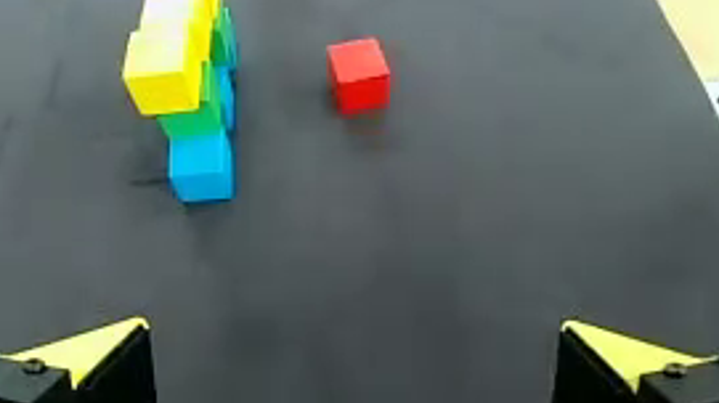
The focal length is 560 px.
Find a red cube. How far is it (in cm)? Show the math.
Position in the image: (359, 67)
Edge pixels: (354, 40), (366, 110)
Span in the image = √((366 - 354)² + (110 - 40)²) = 71 px
Actual span ≈ 4.3 cm
Depth = focal length × actual span / span in the image = 560 × 4.3 / 71 = 33.9 cm
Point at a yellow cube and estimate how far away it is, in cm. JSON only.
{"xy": [163, 80], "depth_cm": 25.2}
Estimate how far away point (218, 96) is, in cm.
30.3
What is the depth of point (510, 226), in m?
0.301
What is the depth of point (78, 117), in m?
0.343
